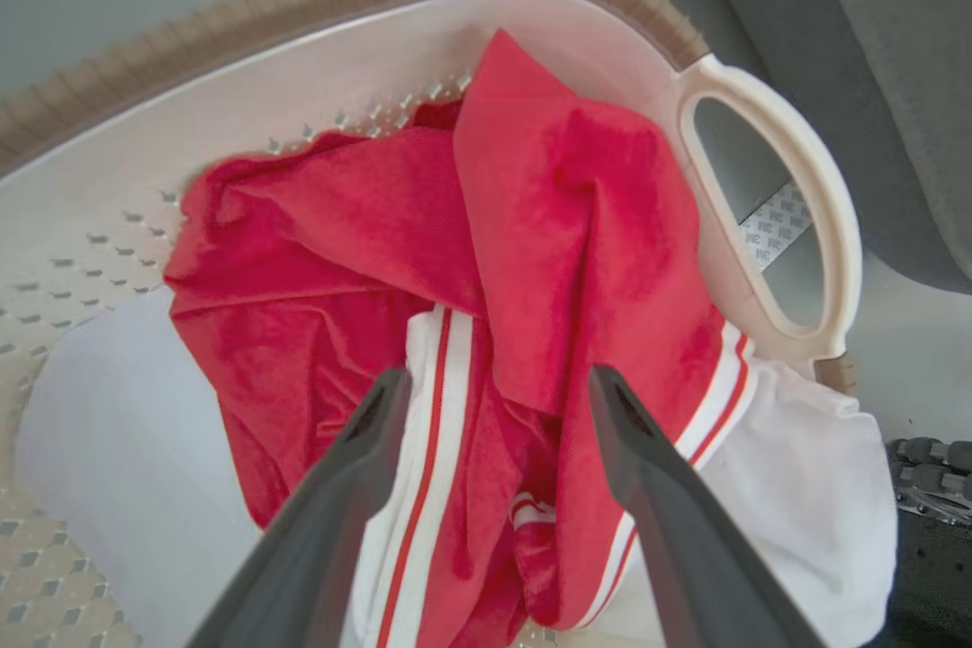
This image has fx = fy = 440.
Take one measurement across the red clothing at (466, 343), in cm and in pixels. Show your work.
Physical span: about 18.4 cm
Edge pixels: (371, 140), (594, 615)
Span in the image = sqrt((594 - 371)^2 + (615 - 140)^2) = 525 px
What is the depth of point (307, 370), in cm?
18.5
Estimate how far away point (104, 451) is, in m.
0.184
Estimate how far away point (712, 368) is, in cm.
14.0
